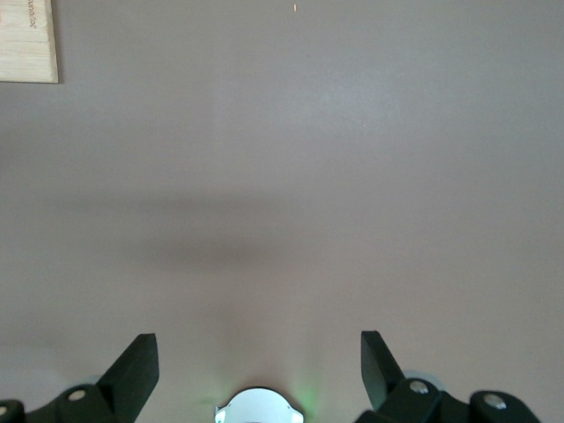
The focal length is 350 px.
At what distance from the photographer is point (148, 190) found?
2.139ft

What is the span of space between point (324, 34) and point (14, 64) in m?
0.55

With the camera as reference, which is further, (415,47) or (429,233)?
(429,233)

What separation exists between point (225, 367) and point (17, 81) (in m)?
0.68

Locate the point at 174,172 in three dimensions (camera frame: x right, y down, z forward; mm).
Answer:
(-201, -73, 644)

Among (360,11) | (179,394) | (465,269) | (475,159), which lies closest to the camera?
(360,11)

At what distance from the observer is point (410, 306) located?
0.68 meters

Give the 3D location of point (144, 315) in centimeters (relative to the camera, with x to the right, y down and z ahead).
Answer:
(-28.2, 21.5, 70.6)

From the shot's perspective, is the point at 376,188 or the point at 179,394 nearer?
the point at 376,188

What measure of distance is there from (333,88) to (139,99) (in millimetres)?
348

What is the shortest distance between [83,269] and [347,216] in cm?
53.4

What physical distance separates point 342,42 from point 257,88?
0.545 ft

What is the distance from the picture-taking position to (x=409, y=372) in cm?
71.4

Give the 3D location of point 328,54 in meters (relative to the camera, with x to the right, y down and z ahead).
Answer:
(0.080, -0.271, 0.593)

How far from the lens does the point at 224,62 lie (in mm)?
601

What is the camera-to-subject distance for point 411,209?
2.113ft

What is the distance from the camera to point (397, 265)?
2.188ft

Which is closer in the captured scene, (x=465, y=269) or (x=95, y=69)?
(x=95, y=69)

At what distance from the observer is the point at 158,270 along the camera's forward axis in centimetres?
68.5

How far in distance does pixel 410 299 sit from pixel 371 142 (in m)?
0.32

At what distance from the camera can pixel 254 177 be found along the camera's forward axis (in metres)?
0.64

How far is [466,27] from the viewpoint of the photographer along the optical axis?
0.58 meters

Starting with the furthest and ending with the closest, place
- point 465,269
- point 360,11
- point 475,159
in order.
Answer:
1. point 465,269
2. point 475,159
3. point 360,11
